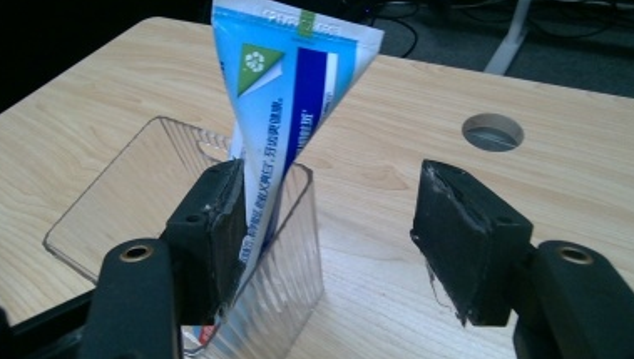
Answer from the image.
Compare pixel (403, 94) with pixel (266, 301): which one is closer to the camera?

pixel (266, 301)

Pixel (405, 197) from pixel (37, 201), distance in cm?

about 34.3 cm

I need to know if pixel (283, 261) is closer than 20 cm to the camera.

yes

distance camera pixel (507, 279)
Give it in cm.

about 7.5 cm

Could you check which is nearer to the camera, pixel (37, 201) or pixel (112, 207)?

pixel (112, 207)

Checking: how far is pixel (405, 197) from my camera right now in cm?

about 29.1 cm

